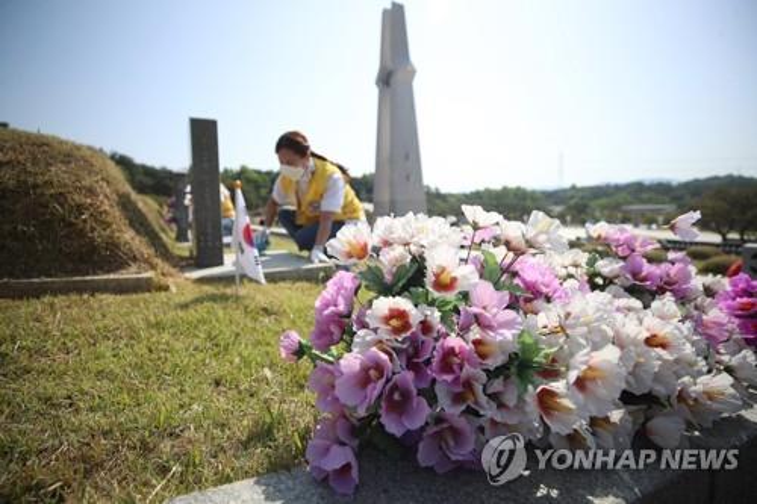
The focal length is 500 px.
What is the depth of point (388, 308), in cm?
100.1
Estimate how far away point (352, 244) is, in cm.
111.7
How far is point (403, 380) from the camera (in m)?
0.990
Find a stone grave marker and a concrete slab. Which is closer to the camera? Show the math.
Stone grave marker: at (206, 194), depth: about 345.3 cm
Concrete slab: at (271, 268), depth: about 305.4 cm
Depths: 305.4 < 345.3
Answer: concrete slab
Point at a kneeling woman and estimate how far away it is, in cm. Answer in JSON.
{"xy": [311, 196], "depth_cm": 315.1}
